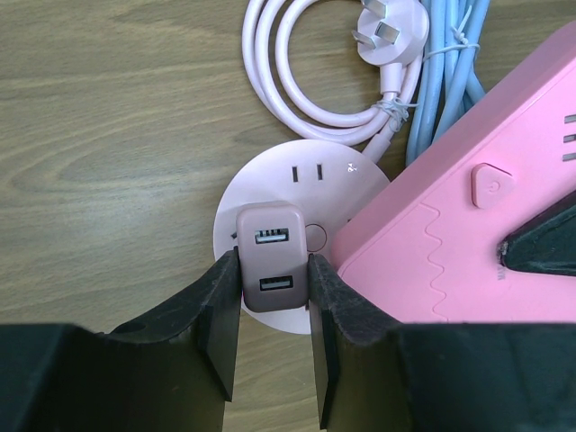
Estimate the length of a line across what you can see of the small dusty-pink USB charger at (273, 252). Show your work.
True size ~ 4.3 cm
Endpoints: (268, 205), (279, 309)
Size in the image = sqrt((279 - 268)**2 + (309 - 205)**2) = 105 px
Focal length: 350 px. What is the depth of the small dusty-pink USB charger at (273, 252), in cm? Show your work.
Depth = focal length * true size / size in the image = 350 * 4.3 / 105 = 14.3 cm
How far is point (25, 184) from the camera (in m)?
0.183
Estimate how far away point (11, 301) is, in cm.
18.6
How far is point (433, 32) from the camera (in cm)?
19.1
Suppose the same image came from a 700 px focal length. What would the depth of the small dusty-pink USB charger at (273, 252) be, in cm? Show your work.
Depth = focal length * true size / size in the image = 700 * 4.3 / 105 = 28.7 cm
